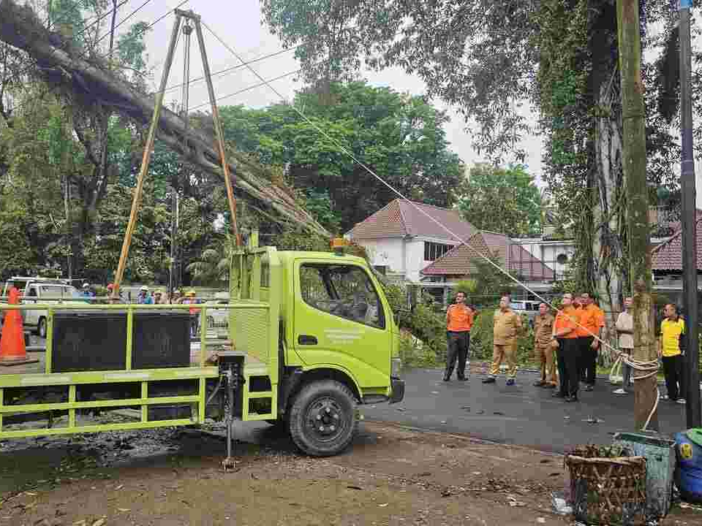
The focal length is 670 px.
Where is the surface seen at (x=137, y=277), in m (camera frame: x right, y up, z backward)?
(-9.75, -0.65, -29.85)

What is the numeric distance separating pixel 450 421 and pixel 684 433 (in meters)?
3.99

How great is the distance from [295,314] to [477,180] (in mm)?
43896

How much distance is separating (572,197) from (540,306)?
14.3ft

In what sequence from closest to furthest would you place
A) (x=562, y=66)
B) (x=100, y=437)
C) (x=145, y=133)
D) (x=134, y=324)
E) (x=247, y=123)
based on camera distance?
1. (x=134, y=324)
2. (x=100, y=437)
3. (x=562, y=66)
4. (x=145, y=133)
5. (x=247, y=123)

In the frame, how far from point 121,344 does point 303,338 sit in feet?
6.50

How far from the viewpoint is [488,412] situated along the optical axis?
10.3 m

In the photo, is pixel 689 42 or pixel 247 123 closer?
pixel 689 42

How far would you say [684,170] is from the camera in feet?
21.3

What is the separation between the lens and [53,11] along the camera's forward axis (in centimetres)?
1882

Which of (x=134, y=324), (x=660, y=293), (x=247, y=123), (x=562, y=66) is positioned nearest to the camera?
(x=134, y=324)

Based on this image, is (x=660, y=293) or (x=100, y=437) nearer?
(x=100, y=437)

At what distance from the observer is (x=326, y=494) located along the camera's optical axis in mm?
6049

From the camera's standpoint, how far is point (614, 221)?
50.3 ft

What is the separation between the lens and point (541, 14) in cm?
1441

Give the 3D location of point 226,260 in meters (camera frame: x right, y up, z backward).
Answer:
(-4.85, 0.10, -25.70)

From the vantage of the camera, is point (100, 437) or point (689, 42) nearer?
point (689, 42)

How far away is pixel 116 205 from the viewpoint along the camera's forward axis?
31.1m

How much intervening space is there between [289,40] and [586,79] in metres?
7.90

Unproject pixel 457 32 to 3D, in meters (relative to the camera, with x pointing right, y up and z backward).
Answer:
(2.76, 6.02, -17.63)

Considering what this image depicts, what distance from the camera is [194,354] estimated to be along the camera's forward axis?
24.1 ft

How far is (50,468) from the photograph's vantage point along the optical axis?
6.72 meters

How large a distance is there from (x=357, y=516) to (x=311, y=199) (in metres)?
36.2
